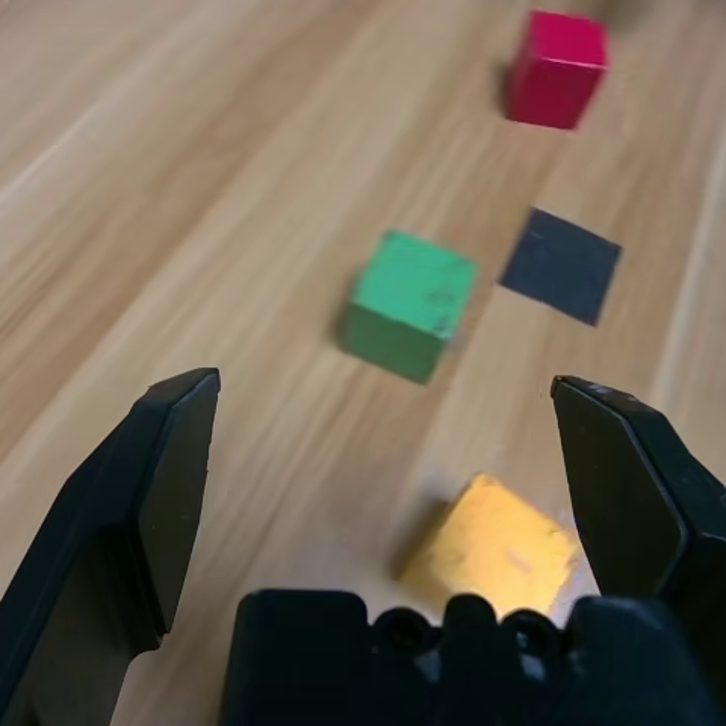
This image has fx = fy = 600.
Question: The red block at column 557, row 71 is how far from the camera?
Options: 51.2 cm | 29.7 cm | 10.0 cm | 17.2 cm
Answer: 29.7 cm

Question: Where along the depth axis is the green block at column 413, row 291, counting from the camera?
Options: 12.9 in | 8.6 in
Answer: 8.6 in

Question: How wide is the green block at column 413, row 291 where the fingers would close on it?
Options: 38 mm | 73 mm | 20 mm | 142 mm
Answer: 38 mm

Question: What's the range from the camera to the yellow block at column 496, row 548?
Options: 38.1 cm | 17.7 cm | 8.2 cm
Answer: 17.7 cm

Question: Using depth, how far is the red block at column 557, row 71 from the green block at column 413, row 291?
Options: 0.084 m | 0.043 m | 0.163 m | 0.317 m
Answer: 0.163 m

